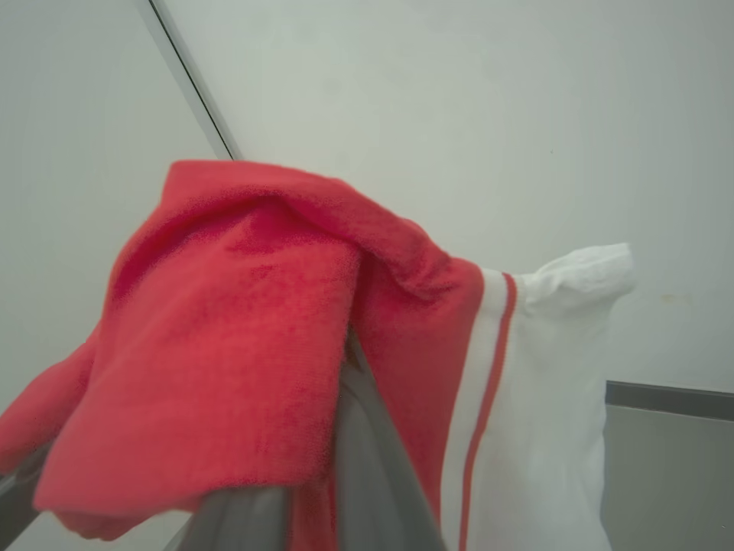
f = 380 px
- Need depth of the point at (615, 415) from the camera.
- Around 0.573 meters.
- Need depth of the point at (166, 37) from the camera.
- Around 0.592 meters.
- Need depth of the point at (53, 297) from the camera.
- Around 0.478 meters.
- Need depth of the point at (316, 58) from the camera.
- Around 0.535 meters.
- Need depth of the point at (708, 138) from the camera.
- Around 0.370 meters.
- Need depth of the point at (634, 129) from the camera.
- Around 0.398 meters.
